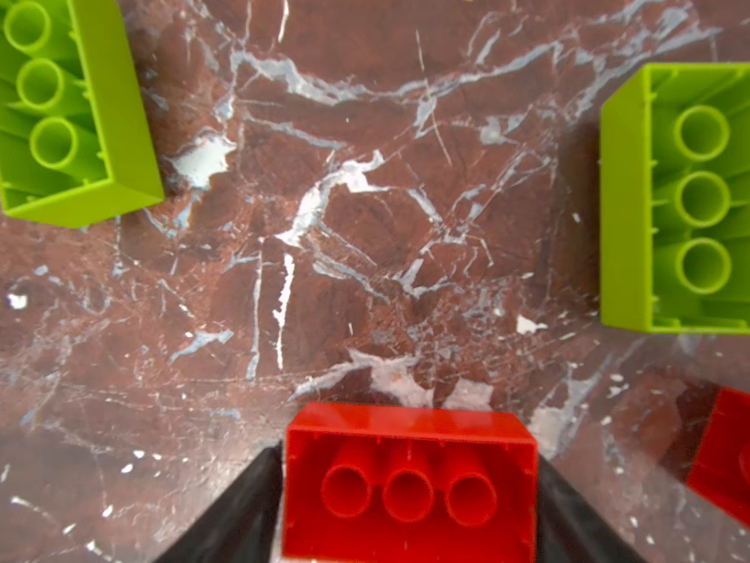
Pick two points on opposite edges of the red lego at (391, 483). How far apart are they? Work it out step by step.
Actual span ≈ 6.2 cm
Edges: (286, 479), (536, 489)
Span in pixels = √((536 - 286)² + (489 - 479)²) = 250 px
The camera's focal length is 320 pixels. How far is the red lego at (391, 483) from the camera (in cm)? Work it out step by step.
Distance = focal length · actual span / span in pixels = 320 · 6.2 / 250 = 7.9 cm
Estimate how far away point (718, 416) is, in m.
0.098
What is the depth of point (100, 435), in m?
0.107
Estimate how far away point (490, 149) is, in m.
0.105
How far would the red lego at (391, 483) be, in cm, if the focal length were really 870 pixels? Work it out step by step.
Distance = focal length · actual span / span in pixels = 870 · 6.2 / 250 = 21.6 cm
